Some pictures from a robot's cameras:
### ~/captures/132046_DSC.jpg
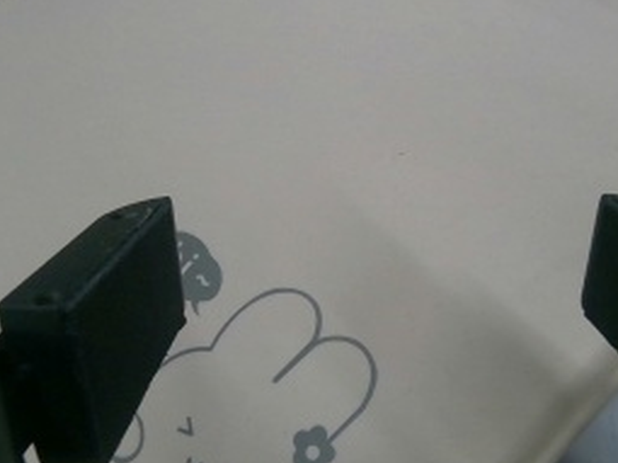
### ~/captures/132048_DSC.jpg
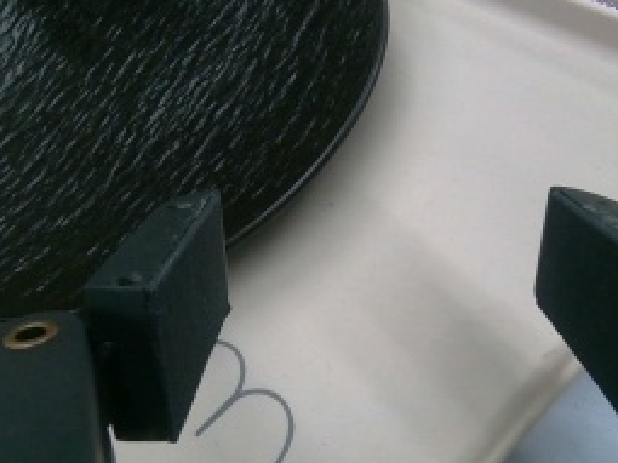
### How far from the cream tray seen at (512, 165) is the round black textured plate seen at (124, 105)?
149 mm.

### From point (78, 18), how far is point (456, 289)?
217 mm.

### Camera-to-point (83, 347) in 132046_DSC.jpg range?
70 mm.

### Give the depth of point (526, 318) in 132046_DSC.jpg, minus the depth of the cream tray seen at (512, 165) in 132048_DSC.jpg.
-30 mm.

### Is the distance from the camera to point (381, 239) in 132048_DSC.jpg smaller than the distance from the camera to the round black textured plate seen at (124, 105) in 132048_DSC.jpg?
Yes.

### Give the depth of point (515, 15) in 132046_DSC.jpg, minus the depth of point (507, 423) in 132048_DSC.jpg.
61 mm.

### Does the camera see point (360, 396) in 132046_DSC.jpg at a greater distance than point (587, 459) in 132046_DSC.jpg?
Yes.

